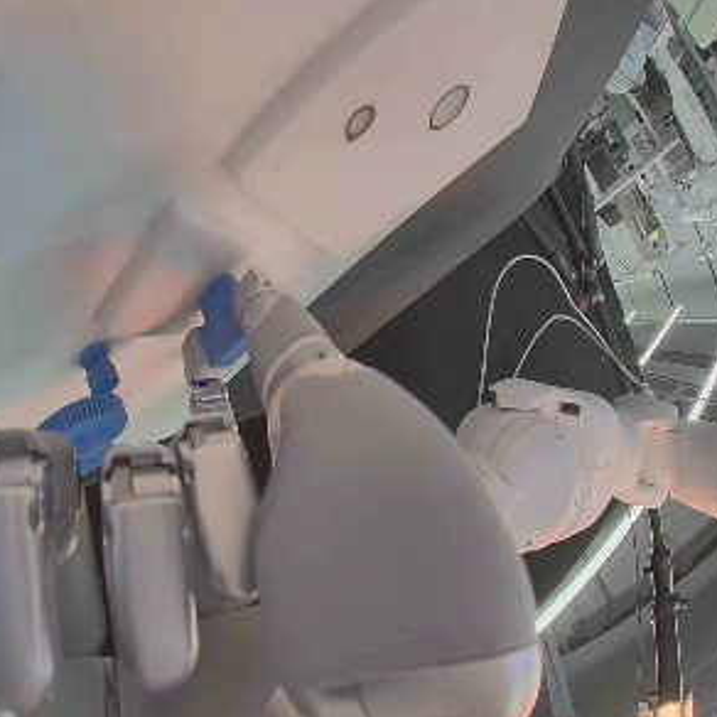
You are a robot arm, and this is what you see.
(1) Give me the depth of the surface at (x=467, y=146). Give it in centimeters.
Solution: 18.3 cm
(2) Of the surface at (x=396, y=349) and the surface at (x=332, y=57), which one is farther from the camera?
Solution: the surface at (x=396, y=349)
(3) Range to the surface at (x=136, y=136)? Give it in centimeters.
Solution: 6.2 cm
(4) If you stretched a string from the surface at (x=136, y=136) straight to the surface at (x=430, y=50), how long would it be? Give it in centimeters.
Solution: 9.2 cm
